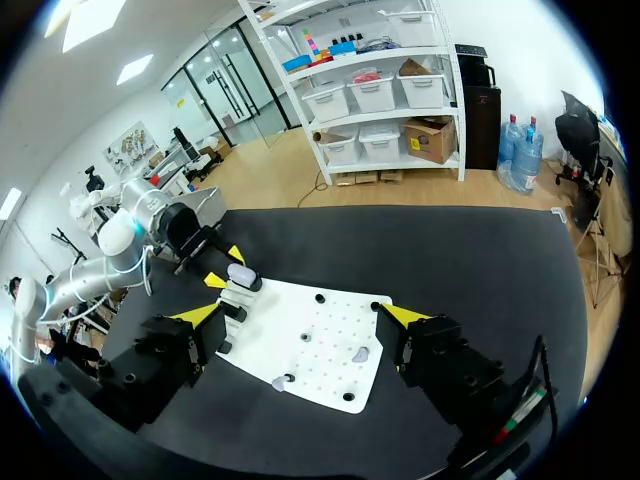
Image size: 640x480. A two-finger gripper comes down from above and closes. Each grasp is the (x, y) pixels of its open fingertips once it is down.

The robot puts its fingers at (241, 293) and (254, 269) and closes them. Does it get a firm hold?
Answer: Yes

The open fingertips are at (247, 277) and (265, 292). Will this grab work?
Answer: No

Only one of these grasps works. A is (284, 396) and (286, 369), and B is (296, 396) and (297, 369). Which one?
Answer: A

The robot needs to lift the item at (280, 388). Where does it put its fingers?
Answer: [[284, 368], [288, 397]]

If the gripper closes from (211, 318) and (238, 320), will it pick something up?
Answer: No

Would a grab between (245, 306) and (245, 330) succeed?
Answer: Yes

